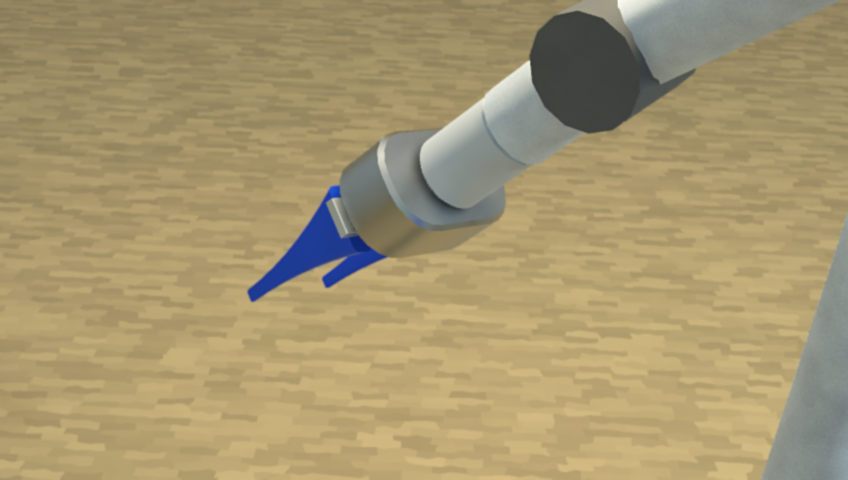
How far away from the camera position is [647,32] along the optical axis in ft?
2.011

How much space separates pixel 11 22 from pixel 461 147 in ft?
3.718

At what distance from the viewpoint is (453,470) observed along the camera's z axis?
3.294 feet

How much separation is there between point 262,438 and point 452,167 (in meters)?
0.391

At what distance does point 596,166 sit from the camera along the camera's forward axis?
142.5 centimetres

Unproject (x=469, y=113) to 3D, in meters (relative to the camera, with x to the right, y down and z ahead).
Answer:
(0.023, -0.064, 0.703)

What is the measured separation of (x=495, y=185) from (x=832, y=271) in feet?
0.613

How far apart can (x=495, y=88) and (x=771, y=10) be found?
0.533ft

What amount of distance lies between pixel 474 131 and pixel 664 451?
427mm

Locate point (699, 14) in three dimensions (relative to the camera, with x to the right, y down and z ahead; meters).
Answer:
(0.116, -0.095, 0.590)

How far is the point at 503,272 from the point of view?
1240 millimetres

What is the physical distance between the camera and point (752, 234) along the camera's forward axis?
1.318 metres

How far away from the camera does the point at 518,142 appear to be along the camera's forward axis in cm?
68.1

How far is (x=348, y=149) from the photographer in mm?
1434

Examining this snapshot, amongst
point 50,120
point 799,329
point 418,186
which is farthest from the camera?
point 50,120

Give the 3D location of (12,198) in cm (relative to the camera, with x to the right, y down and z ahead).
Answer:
(-38.8, -3.9, 131.7)

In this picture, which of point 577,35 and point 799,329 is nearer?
point 577,35

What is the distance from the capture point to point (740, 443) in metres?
1.045

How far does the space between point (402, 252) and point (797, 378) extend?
21.5cm

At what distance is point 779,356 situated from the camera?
1.146 meters

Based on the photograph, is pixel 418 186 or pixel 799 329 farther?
pixel 799 329

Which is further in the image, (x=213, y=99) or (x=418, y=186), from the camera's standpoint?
(x=213, y=99)

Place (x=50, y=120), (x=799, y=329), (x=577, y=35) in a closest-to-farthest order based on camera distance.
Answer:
(x=577, y=35), (x=799, y=329), (x=50, y=120)
